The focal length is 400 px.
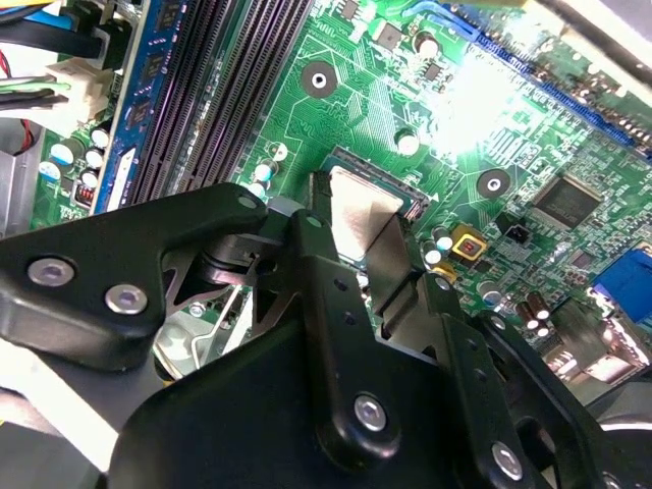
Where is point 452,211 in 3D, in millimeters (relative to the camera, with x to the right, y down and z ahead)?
(51, -12, 160)

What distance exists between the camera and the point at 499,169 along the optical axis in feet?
0.492

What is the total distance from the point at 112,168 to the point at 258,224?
0.179ft

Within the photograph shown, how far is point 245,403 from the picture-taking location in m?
0.062

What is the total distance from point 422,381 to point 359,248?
8.2cm

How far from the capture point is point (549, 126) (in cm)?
14.1

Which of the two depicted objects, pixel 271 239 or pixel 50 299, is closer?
pixel 50 299

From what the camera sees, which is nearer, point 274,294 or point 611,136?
point 274,294

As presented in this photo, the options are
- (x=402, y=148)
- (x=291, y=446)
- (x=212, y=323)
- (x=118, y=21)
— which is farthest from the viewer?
(x=212, y=323)

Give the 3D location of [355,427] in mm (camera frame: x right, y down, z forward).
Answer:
(5, 28, 60)

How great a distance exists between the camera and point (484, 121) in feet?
0.462

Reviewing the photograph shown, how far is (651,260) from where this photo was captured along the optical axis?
16.1 centimetres

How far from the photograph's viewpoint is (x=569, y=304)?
0.585 feet

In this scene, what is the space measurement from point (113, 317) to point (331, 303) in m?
0.040

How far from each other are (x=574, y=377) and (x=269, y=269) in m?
0.166

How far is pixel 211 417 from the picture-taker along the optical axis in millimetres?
58

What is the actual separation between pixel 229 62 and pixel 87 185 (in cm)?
7.1

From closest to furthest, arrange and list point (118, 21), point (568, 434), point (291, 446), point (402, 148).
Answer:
1. point (291, 446)
2. point (568, 434)
3. point (118, 21)
4. point (402, 148)

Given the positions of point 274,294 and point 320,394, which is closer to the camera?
point 320,394

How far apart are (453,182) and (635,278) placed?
83 mm

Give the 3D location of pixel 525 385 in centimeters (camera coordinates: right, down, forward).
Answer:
(5.4, 3.9, 10.8)

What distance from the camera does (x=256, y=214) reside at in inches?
4.23

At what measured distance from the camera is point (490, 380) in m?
0.088
